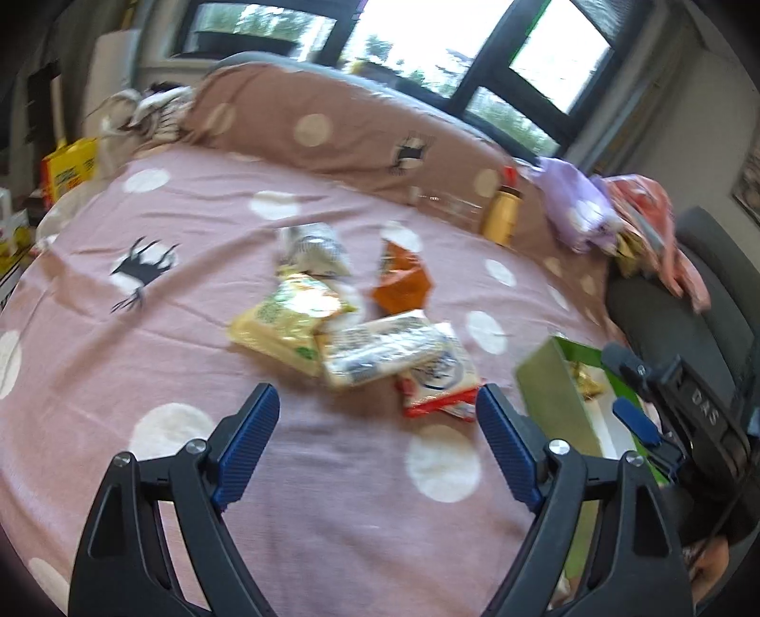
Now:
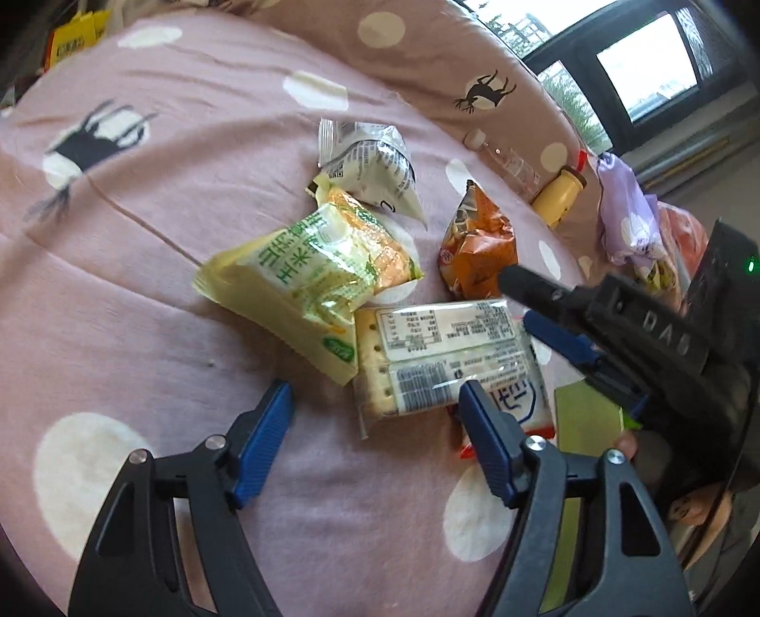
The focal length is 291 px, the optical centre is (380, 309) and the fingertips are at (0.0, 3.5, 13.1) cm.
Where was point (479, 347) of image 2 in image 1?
[399, 341]
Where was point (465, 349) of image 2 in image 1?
[388, 344]
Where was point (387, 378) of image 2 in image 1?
[338, 367]
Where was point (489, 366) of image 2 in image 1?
[408, 350]
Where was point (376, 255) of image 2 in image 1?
[318, 302]
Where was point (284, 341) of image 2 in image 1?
[278, 358]
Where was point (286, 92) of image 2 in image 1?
[254, 212]
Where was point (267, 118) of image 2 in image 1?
[245, 237]
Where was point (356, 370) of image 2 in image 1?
[318, 366]
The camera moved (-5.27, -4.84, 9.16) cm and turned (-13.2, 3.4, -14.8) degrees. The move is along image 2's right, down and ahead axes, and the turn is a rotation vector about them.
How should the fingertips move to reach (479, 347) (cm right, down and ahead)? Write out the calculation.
In image 1: (399, 341)
Lens distortion: small
With the camera's turn undone = (399, 341) rotated by (13.2, -3.4, 14.8) degrees = (382, 276)
Parallax in x = 382 - 479 = -97 px
Pixels from centre = 382 - 380 = 2 px
Depth = (focal length · move right - pixels from centre · move ahead) / parallax = (291 · (-5.27) - 2 · 9.16) / (-97) = (-1533.57 - 18.32) / (-97) = -1551.89 / (-97) = 16.0 cm
Right of the camera ≈ 5.7 cm
Down from the camera ≈ 2.2 cm
Offset = (right, down, depth) - fingertips = (5.7, 2.2, 16.0) - (0.0, 3.5, 13.1) = (5.7, -1.3, 2.9) cm
Between the fingers? no
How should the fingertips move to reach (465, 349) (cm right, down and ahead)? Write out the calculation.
In image 1: (388, 344)
Lens distortion: small
With the camera's turn undone = (388, 344) rotated by (13.2, -3.4, 14.8) degrees = (370, 276)
Parallax in x = 370 - 465 = -95 px
Pixels from centre = 370 - 380 = -10 px
Depth = (focal length · move right - pixels from centre · move ahead) / parallax = (291 · (-5.27) - (-10) · 9.16) / (-95) = (-1533.57 - (-91.6)) / (-95) = -1441.97 / (-95) = 15.2 cm
Right of the camera ≈ 4.6 cm
Down from the camera ≈ 2.1 cm
Offset = (right, down, depth) - fingertips = (4.6, 2.1, 15.2) - (0.0, 3.5, 13.1) = (4.6, -1.4, 2.1) cm
Between the fingers? no
